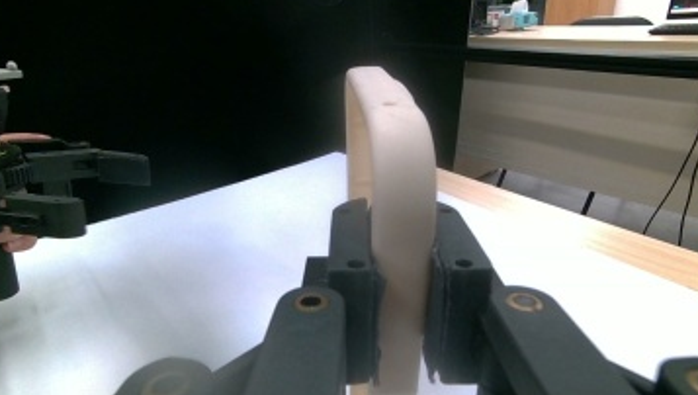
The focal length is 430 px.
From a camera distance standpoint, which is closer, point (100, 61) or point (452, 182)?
point (452, 182)

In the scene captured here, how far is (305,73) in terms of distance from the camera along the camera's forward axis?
154.7cm

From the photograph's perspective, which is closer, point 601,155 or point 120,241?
point 120,241

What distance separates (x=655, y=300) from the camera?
0.32 meters

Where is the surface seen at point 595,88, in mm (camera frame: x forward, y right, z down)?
(1339, 781, -344)

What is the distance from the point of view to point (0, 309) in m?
0.37

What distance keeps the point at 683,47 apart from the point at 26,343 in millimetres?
1421

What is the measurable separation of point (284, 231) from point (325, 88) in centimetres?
123.7

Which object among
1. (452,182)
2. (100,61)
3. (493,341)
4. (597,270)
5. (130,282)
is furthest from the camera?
(100,61)

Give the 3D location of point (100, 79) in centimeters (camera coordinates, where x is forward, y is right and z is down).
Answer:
(114.5, -66.5, -31.7)

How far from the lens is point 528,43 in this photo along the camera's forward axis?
4.169ft

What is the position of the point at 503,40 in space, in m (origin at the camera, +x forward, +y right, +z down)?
(1.423, 0.517, -0.526)

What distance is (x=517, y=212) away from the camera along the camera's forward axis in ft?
1.65

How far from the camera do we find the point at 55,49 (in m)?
1.06

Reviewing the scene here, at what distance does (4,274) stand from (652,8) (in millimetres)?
4370

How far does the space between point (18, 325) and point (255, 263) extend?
196 mm

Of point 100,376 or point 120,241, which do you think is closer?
point 100,376

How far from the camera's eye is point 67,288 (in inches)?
15.39

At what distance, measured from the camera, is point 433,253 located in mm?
82

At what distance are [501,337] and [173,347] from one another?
301 mm

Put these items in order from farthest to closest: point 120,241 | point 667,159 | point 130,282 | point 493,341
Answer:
point 667,159, point 120,241, point 130,282, point 493,341

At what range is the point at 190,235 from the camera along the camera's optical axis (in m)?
0.47

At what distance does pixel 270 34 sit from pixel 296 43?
0.334ft
